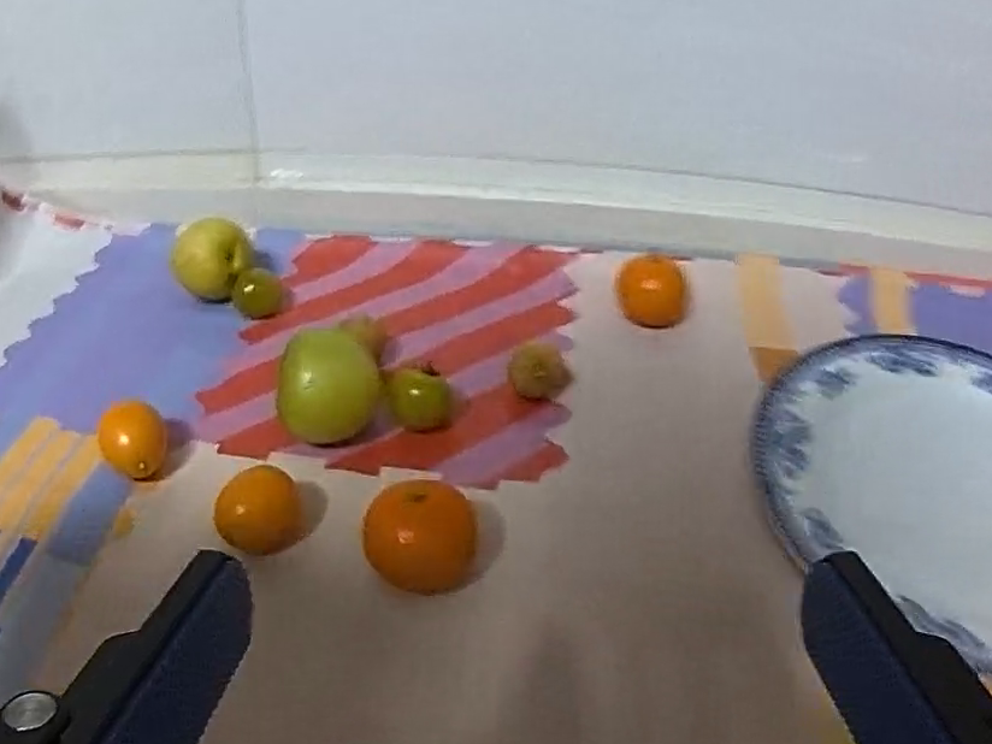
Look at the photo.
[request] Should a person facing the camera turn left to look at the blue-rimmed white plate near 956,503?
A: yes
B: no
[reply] A
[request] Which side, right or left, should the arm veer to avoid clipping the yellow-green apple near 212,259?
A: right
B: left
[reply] A
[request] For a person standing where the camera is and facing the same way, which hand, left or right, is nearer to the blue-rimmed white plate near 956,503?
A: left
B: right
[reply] B
